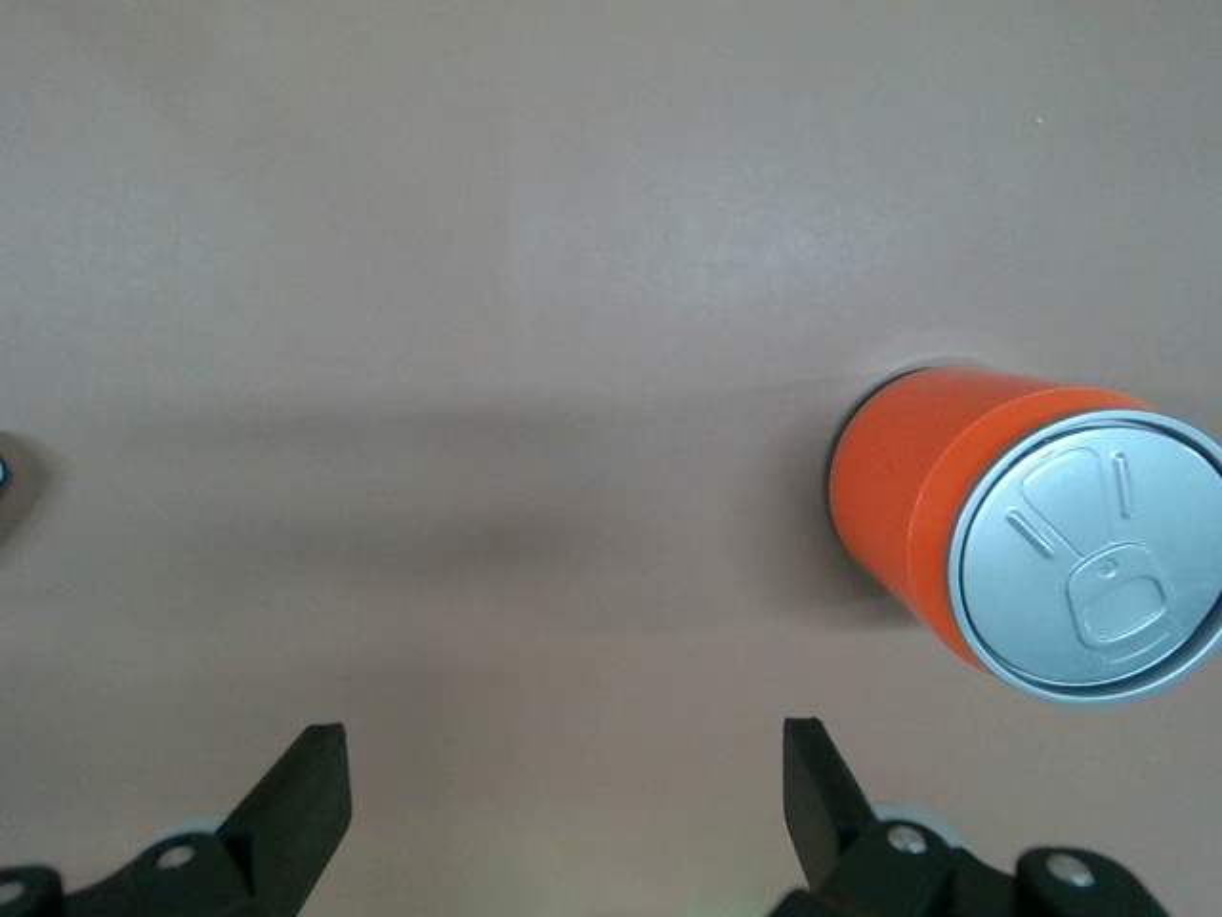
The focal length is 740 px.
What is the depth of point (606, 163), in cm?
54.7
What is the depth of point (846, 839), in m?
0.115
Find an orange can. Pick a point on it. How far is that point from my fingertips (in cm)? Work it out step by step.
Where the fingertips would meet: pixel (567, 730), depth ~ 16.4 cm
Orange can: pixel (1037, 514), depth ~ 39.0 cm
Forward = object depth - fingertip depth = 39.0 - 16.4 = 22.6 cm
Right of the fingertips ~ 23.5 cm
Down from the fingertips ~ -3.1 cm
Total distance = sqrt(forward**2 + right**2 + down**2) = sqrt(22.6**2 + 23.5**2 + (-3.1)**2) = 32.8 cm
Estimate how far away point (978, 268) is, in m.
0.559
